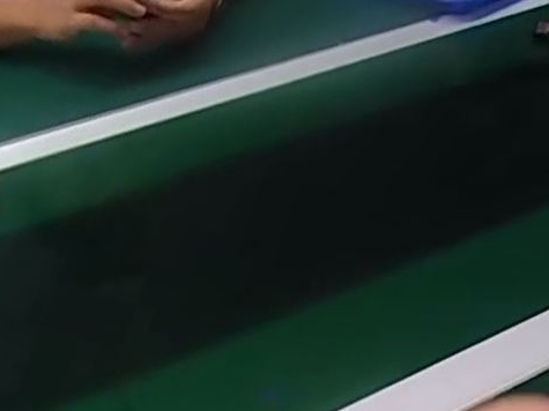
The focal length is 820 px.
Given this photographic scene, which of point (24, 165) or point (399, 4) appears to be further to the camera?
point (399, 4)

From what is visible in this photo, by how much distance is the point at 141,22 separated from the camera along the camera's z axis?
2.841 ft

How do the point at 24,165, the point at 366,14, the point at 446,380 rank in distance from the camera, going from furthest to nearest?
the point at 366,14
the point at 24,165
the point at 446,380

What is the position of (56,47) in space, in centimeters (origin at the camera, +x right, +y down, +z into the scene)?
(-25.8, -18.6, 96.0)

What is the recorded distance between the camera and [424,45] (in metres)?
0.89

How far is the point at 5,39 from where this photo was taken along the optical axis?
0.95 meters

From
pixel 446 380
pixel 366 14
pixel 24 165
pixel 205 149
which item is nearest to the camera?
pixel 446 380

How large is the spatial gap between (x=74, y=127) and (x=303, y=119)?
234mm

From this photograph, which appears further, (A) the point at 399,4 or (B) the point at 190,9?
(A) the point at 399,4

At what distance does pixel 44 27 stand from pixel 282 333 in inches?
20.06

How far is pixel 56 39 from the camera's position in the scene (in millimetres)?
934

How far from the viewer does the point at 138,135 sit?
0.81 m

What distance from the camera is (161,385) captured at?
1.856ft

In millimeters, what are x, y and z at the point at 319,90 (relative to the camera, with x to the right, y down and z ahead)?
(47, -119, 844)

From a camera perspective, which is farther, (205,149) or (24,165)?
(205,149)

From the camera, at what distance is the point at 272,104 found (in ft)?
2.73

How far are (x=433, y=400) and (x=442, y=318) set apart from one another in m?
0.12

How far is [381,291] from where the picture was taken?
623mm

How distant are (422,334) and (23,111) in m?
0.49

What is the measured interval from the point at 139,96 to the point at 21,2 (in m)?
0.19

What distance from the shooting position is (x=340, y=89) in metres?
0.85

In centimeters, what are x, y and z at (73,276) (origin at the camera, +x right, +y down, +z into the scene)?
(-24.0, 8.5, 97.3)

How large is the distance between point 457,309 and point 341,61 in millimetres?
365
